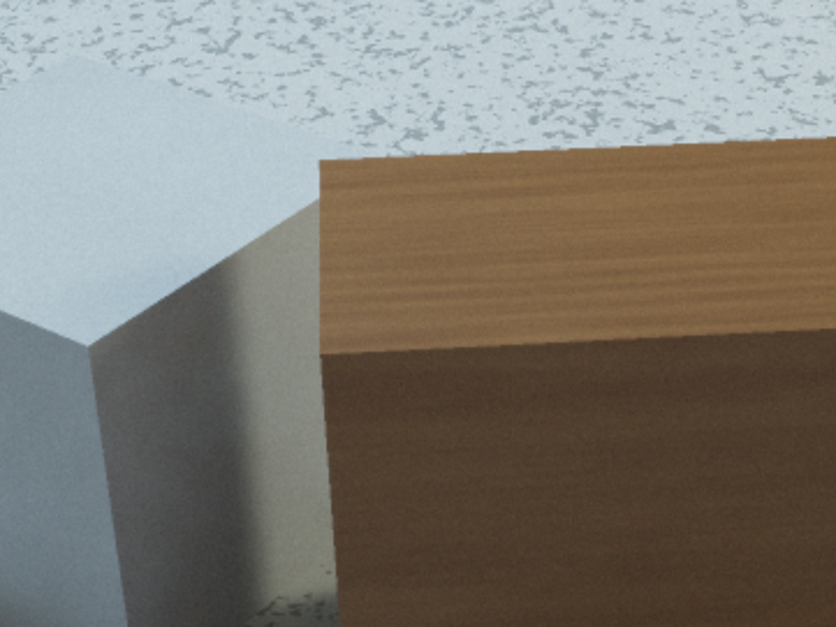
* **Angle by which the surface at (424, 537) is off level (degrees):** 90
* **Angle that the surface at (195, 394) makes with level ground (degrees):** 90
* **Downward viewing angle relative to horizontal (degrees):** 32
